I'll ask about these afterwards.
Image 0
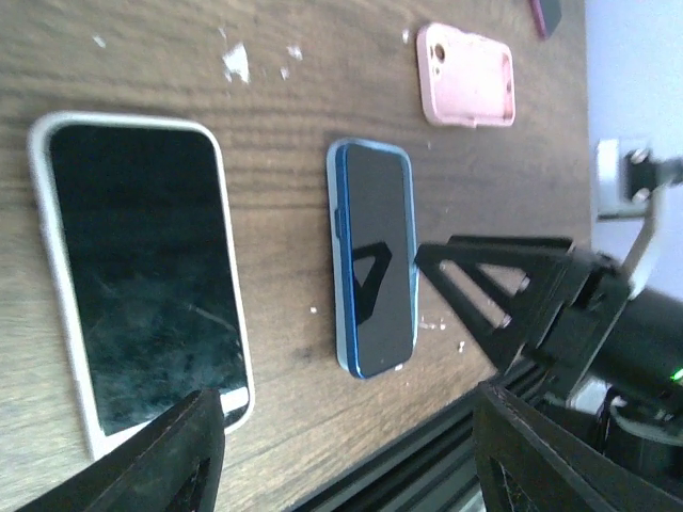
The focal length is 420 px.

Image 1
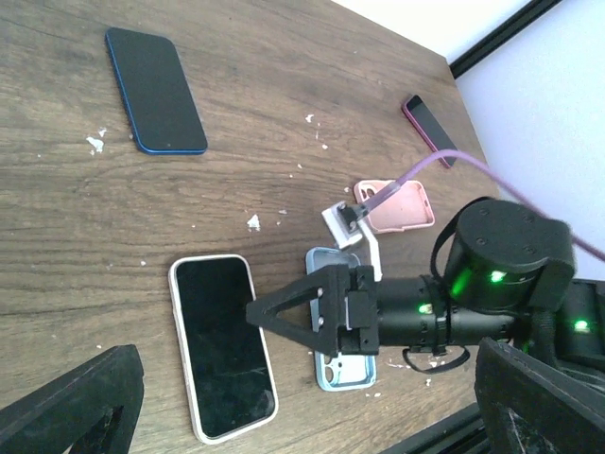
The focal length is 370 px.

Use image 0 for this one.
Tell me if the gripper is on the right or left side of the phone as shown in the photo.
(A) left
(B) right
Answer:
(B)
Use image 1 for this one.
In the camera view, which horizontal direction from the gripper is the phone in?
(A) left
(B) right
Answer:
(A)
